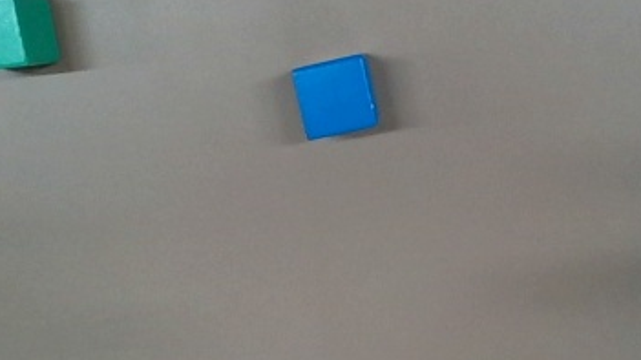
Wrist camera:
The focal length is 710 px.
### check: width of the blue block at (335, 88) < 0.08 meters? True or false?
True.

